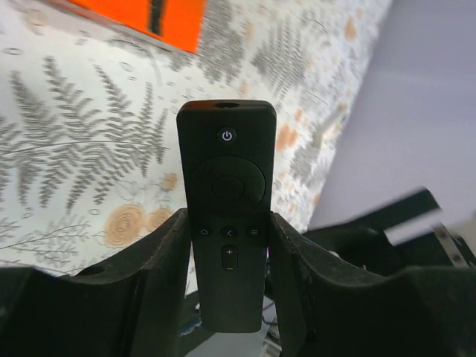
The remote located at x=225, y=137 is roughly 0.038 m across.
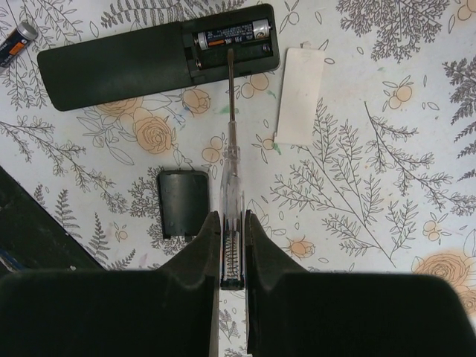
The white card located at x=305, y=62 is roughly 0.023 m across.
